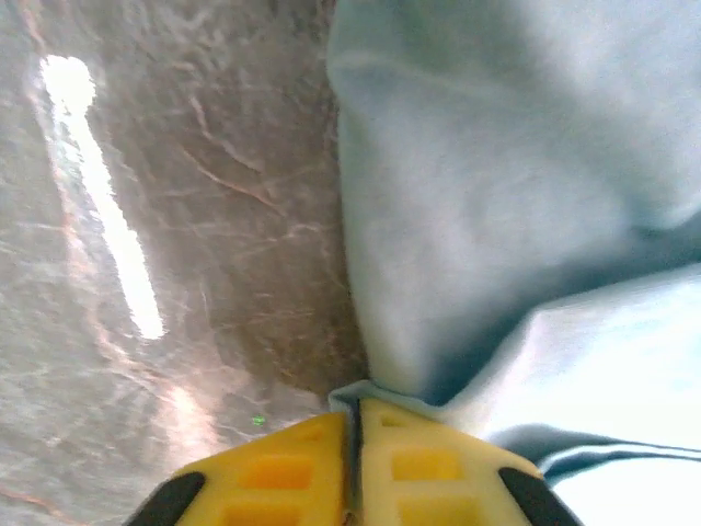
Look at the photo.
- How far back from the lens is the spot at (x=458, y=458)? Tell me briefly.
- About 6.5 centimeters.
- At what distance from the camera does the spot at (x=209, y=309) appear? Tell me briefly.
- Estimated at 7.7 centimeters.
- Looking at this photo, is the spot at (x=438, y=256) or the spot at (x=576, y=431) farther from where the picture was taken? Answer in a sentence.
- That's the spot at (x=576, y=431).
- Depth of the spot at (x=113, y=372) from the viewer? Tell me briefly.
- About 8.2 centimeters.
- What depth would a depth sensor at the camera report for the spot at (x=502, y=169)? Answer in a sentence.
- I'd say 6.7 centimeters.
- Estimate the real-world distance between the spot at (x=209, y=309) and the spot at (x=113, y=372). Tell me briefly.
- Around 2.4 centimeters.
